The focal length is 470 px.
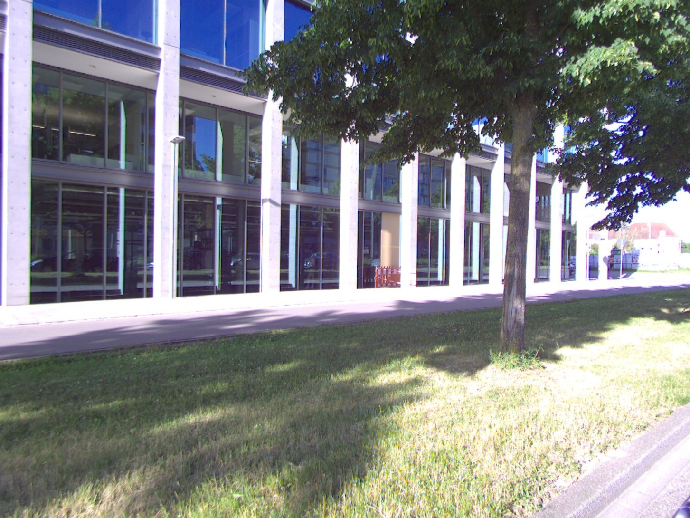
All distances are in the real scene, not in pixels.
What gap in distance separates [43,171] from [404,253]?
14.2 m

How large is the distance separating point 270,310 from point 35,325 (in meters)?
4.95

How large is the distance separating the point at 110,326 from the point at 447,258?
2275 cm

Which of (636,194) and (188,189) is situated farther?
(188,189)

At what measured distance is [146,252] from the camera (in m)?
15.4

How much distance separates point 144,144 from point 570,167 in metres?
13.4

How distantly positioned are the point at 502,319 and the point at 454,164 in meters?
18.6

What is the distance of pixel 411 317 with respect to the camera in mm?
11648

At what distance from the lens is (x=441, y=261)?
29.1m

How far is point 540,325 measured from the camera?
10.1 metres

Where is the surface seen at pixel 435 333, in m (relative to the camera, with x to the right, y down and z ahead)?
(1.67, 1.33, 8.83)

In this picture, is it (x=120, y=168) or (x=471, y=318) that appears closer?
(x=471, y=318)

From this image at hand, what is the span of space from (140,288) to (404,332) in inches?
468

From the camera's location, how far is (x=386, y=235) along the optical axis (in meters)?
23.1

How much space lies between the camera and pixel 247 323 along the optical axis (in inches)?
383

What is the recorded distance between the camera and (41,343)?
739 cm

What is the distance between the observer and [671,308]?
14547 millimetres

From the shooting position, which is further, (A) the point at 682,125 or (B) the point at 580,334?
(A) the point at 682,125

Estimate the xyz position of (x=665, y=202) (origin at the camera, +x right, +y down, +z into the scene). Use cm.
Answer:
(1045, -178, 1567)

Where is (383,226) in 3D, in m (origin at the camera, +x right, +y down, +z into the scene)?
(1.89, -1.51, 22.91)

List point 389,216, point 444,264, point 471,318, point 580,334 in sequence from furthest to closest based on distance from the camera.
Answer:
point 444,264, point 389,216, point 471,318, point 580,334

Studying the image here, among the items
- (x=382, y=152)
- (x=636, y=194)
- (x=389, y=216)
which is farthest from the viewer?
(x=389, y=216)

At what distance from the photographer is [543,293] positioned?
19.5m
